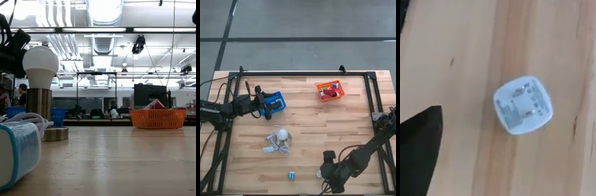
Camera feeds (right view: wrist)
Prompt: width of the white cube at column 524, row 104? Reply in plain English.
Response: Edge to edge, the white cube at column 524, row 104 spans 3.0 centimeters.

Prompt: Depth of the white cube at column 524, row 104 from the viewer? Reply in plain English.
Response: From the lens, the white cube at column 524, row 104 is about 14.8 centimeters away.

